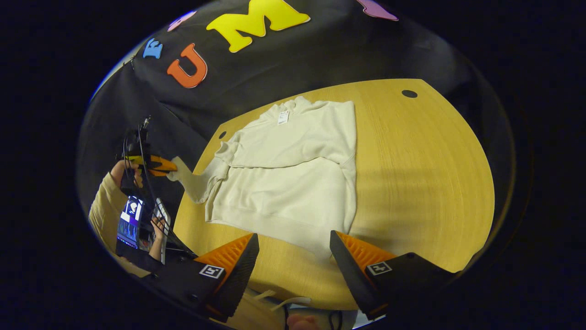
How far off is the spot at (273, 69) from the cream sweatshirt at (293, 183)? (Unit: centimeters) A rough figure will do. I get 52 cm.
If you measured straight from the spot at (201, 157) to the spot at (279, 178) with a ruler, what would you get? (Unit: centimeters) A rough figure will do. Close to 60 cm.
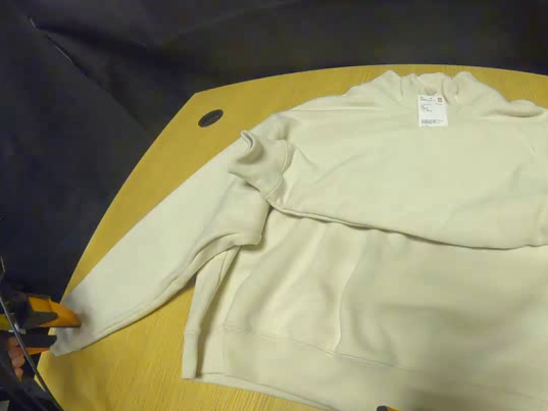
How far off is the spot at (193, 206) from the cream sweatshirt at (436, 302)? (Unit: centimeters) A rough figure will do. I get 34 cm.
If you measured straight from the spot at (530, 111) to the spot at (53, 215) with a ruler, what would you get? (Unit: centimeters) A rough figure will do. Close to 112 cm.
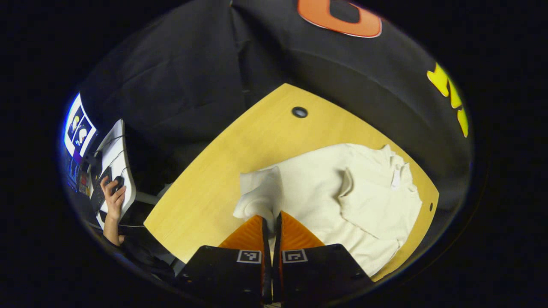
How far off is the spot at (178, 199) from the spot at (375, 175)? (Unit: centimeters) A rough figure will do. I get 53 cm.
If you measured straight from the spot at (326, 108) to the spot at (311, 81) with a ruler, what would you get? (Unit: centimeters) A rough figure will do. Close to 14 cm.
